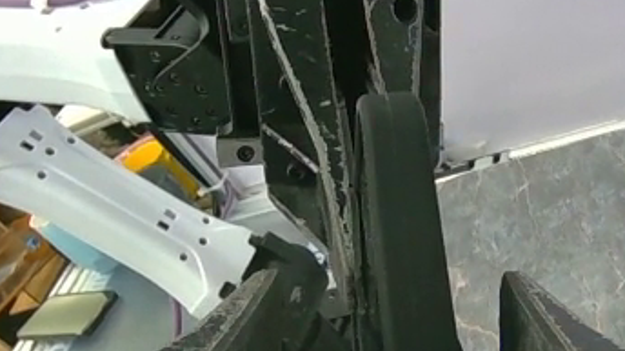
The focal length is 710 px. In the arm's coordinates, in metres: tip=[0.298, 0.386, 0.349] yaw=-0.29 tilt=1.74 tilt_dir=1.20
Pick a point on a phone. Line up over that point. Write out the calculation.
Phone: pixel (409, 279)
Where the gripper would land: below the image
Offset right in the image ~ 0.014 m
Offset up in the image ~ -0.021 m, ignoring height (the point only appears above the landing spot because of the viewpoint)
Image right, in the arm's axes = (cos(yaw), sin(yaw)) = (cos(-0.29), sin(-0.29)) = (0.958, -0.286)
Image up, in the arm's axes = (-sin(yaw), cos(yaw)) = (0.286, 0.958)
Move = offset right * image right + offset up * image up = 0.014 * (0.958, -0.286) + (-0.021) * (0.286, 0.958) = (0.007, -0.024) m
Goal = tip + move = (0.298, 0.386) + (0.007, -0.024) = (0.305, 0.362) m
Length of the move = sqrt(0.007**2 + (-0.024)**2) = 0.025 m
Lined up already (within 0.02 m)? 0.025 >= 0.02, so no
